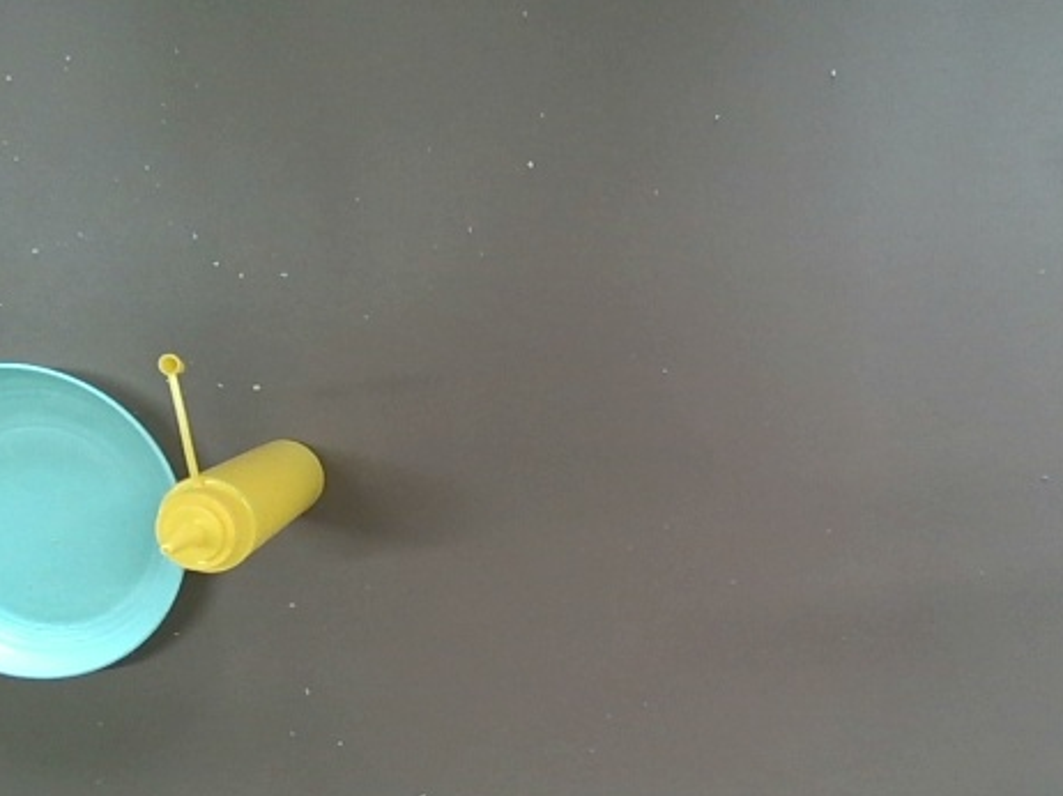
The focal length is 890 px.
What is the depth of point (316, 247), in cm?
53.4
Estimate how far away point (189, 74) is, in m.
0.51
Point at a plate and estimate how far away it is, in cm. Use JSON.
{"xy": [17, 486], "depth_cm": 55.5}
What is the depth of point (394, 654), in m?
0.59
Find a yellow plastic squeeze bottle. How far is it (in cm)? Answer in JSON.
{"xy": [231, 504], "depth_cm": 42.3}
